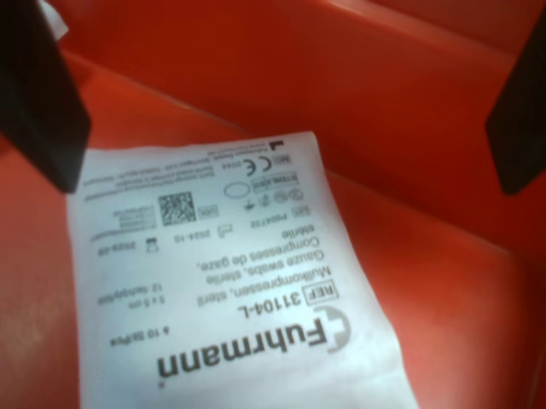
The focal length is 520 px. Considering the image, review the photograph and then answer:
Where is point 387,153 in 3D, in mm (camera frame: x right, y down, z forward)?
(33, -13, 149)

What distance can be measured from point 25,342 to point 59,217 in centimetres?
3.7

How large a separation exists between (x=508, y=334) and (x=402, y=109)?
6.8 centimetres

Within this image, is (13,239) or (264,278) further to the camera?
(13,239)

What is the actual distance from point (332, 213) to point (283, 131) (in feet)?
0.137

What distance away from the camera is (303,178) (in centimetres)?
13.7

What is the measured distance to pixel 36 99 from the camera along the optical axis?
0.293 ft

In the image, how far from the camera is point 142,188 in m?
0.132

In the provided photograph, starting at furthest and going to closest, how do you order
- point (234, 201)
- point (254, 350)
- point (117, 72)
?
1. point (117, 72)
2. point (234, 201)
3. point (254, 350)

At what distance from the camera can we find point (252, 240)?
126mm

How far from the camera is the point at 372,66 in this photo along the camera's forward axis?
0.419ft

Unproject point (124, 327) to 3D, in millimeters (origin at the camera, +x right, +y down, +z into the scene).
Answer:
(-32, 28, 112)

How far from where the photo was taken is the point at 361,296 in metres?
0.120

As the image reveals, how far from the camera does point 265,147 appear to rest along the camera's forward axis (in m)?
0.142

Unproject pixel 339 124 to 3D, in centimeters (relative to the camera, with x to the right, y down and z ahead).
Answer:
(1.9, -2.1, 14.9)

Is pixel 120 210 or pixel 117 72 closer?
pixel 120 210

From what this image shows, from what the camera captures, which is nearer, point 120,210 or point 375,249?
point 120,210

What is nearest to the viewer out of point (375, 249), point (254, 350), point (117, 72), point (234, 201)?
point (254, 350)

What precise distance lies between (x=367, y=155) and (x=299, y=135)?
2.2 centimetres

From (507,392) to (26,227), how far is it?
140mm

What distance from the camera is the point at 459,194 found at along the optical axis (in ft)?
0.484

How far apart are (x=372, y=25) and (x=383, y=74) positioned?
0.013 m

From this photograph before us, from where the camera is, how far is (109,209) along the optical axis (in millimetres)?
128
